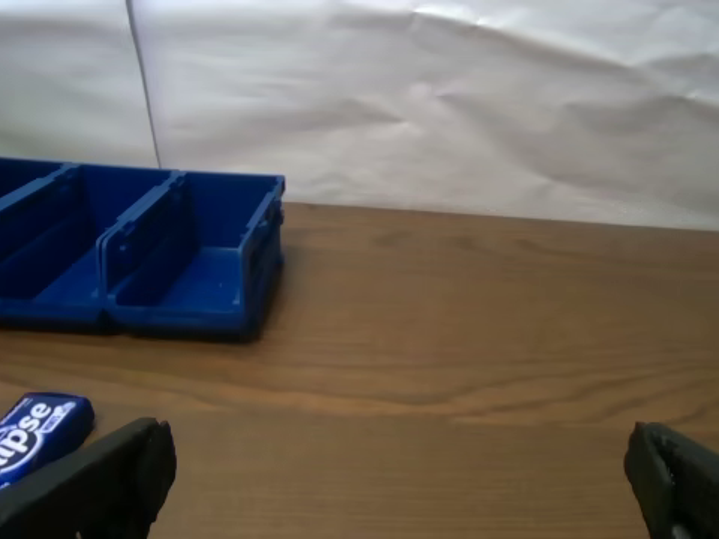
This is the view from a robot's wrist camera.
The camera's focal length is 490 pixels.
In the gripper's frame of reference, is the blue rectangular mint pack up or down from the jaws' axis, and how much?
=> down: 12.7 cm
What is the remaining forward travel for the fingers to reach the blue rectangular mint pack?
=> about 11.8 cm
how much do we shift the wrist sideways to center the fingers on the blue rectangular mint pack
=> left: 20.0 cm
